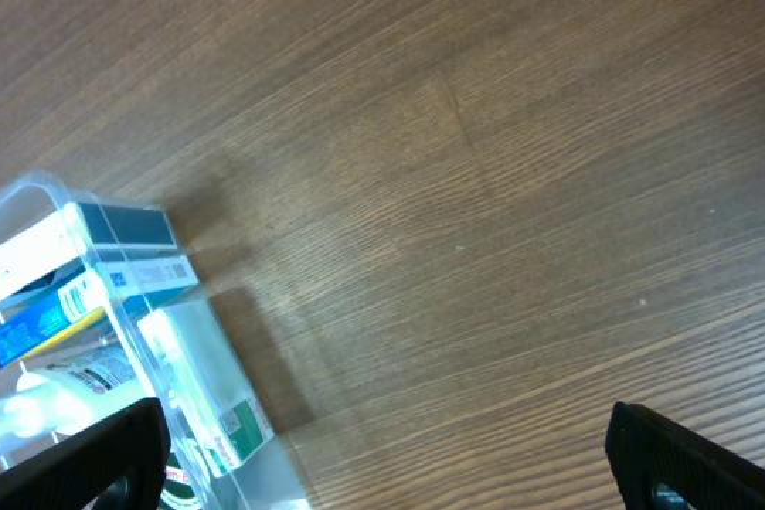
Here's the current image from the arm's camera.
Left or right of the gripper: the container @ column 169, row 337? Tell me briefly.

Left for the container @ column 169, row 337.

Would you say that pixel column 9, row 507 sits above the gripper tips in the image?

No.

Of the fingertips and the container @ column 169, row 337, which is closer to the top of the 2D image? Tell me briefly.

The container @ column 169, row 337 is nearer the top of the 2D image than the fingertips.

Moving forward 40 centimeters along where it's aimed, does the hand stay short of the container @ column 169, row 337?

No.

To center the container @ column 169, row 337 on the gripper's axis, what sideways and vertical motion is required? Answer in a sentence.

Move the gripper 15.6 centimeters to the left and 10.8 centimeters down.

